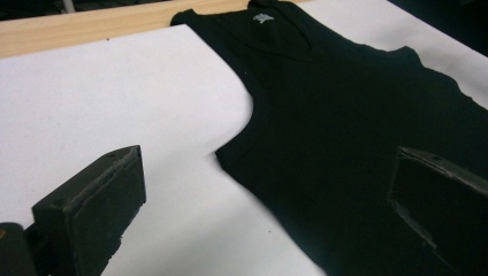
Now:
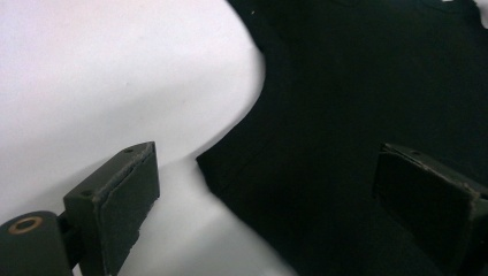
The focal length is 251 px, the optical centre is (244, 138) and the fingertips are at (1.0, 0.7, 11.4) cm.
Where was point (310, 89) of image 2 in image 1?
[280, 116]
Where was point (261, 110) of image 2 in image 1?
[249, 129]
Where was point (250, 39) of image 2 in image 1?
[244, 88]
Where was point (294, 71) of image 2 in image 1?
[270, 106]
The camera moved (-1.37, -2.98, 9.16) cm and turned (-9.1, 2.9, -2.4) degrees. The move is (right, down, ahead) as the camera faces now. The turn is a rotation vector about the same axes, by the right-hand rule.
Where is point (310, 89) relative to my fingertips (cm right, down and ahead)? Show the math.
Match in image 1: (280, 116)
Lens distortion: small
Without the rotation = (280, 116) rotated by (9.1, -2.9, 2.4) degrees = (270, 76)
Shift in x = 270 - 310 = -40 px
Pixels from centre = 270 - 244 = 26 px
Depth = (focal length * move right - pixels from centre * move ahead) / shift = (251 * (-1.37) - 26 * 9.16) / (-40) = (-343.87 - 238.16) / (-40) = -582.03 / (-40) = 14.6 cm
Right of the camera = (x - centre x) * depth / focal length = (310 - 244) * 14.6 / 251 = 3.8 cm
Down from the camera = (y - centre y) * depth / focal length = (89 - 138) * 14.6 / 251 = -2.9 cm
From the fingertips = (right, down, depth) - fingertips = (3.8, -2.9, 14.6) - (1.0, 0.7, 11.4) = (2.8, -3.6, 3.2) cm
Would closing now pinch that exact spot? no
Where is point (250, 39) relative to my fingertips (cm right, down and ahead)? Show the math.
Match in image 1: (244, 88)
Lens distortion: small
Without the rotation = (244, 88) rotated by (9.1, -2.9, 2.4) degrees = (234, 45)
Shift in x = 234 - 250 = -16 px
Pixels from centre = 234 - 244 = -10 px
Depth = (focal length * move right - pixels from centre * move ahead) / shift = (251 * (-1.37) - (-10) * 9.16) / (-16) = (-343.87 - (-91.6)) / (-16) = -252.27 / (-16) = 15.8 cm
Right of the camera = (x - centre x) * depth / focal length = (250 - 244) * 15.8 / 251 = 0.4 cm
Down from the camera = (y - centre y) * depth / focal length = (39 - 138) * 15.8 / 251 = -6.2 cm
From the fingertips = (right, down, depth) - fingertips = (0.4, -6.2, 15.8) - (1.0, 0.7, 11.4) = (-0.6, -6.9, 4.4) cm
Would closing now pinch that exact spot? no
